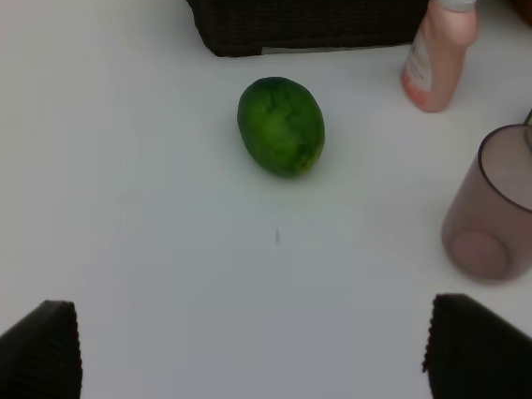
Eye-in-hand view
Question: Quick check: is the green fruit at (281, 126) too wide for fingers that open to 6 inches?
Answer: Nope.

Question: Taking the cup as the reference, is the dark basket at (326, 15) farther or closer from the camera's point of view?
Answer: farther

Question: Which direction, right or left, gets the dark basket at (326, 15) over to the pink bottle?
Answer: right

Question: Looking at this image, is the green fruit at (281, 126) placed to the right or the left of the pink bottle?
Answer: left

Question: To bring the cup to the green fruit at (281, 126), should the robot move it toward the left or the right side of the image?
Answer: left

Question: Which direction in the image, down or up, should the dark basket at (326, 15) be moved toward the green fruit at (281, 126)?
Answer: down

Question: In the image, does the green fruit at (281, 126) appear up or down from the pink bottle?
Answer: down

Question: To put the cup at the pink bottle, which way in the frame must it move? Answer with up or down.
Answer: up

